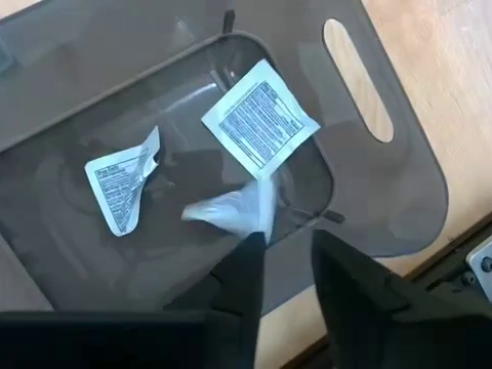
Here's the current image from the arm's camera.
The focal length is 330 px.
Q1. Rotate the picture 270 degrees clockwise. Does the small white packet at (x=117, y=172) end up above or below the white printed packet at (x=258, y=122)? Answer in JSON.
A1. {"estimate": "below"}

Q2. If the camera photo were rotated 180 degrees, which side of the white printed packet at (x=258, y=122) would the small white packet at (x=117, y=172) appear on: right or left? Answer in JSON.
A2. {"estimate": "right"}

